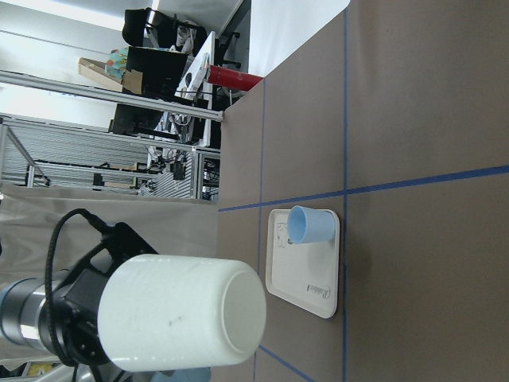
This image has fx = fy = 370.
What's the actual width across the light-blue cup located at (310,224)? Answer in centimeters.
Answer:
Around 6.5 cm across.
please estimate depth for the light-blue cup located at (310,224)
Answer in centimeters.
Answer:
Roughly 70.4 cm from the viewpoint.
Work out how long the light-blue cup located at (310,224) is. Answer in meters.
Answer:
About 0.097 m, I think.
